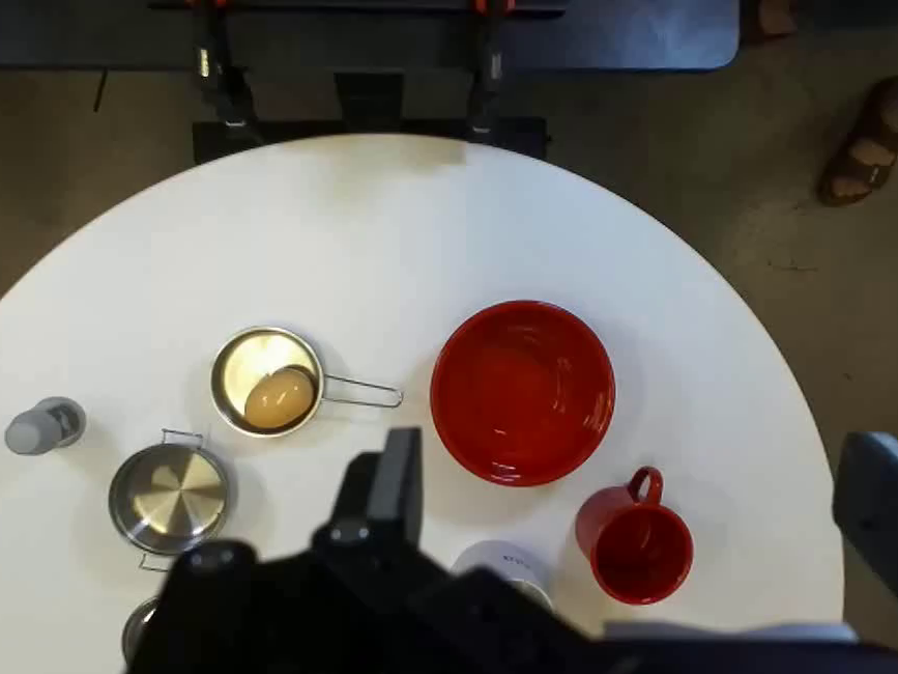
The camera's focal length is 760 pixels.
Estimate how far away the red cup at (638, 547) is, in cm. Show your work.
Real size: about 10.4 cm
Edges: (608, 488), (663, 597)
Size in pixels = sqrt((663 - 608)^2 + (597 - 488)^2) = 122 px
Distance from the camera = focal length * real size / size in pixels = 760 * 10.4 / 122 = 64.8 cm
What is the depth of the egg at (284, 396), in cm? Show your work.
Real size: about 6.9 cm
Edges: (244, 418), (311, 382)
Size in pixels = sqrt((311 - 244)^2 + (418 - 382)^2) = 76 px
Distance from the camera = focal length * real size / size in pixels = 760 * 6.9 / 76 = 69.0 cm
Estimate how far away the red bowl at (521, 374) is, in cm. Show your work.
Real size: about 15.4 cm
Edges: (523, 301), (523, 485)
Size in pixels = 485 - 301 = 184 px
Distance from the camera = focal length * real size / size in pixels = 760 * 15.4 / 184 = 63.6 cm
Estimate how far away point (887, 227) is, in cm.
147.9
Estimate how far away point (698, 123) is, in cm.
142.8
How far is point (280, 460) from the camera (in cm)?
69.9
